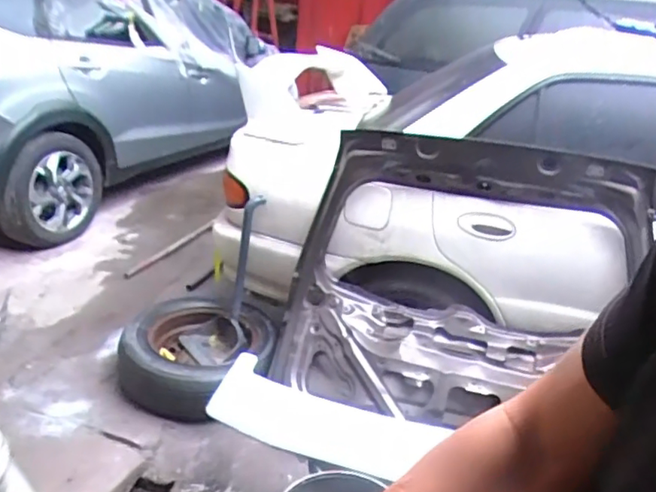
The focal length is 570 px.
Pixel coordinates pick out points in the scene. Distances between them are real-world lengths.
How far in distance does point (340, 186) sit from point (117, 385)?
104.0cm

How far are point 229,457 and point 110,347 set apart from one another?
68.6 cm

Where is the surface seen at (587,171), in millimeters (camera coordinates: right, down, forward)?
(776, -222, 1654)

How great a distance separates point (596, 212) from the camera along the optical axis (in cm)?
166.0

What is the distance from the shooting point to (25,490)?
15.84 inches

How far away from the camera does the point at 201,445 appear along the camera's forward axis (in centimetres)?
186.8

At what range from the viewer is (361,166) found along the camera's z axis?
1.831 meters

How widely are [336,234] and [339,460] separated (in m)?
0.747

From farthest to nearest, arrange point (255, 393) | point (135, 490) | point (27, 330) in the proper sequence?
point (27, 330), point (135, 490), point (255, 393)

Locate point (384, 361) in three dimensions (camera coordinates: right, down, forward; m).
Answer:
(0.184, 0.373, 1.832)

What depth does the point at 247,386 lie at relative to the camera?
1.576 m

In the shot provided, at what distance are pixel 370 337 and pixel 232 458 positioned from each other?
58.4 cm

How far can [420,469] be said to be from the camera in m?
0.387

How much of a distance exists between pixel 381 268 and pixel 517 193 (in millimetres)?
506

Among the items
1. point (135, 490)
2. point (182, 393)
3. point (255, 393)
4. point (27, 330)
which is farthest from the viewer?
point (27, 330)

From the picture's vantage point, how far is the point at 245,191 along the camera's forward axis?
7.697 ft

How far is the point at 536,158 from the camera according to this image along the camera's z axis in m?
1.690

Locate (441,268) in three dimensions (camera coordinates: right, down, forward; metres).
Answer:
(0.380, 0.074, 1.887)

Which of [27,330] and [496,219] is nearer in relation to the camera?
[496,219]

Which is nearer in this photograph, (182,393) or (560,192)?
(560,192)

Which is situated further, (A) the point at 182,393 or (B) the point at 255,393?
(A) the point at 182,393

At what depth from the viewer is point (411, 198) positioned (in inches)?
72.15

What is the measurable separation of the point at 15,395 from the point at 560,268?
1840mm
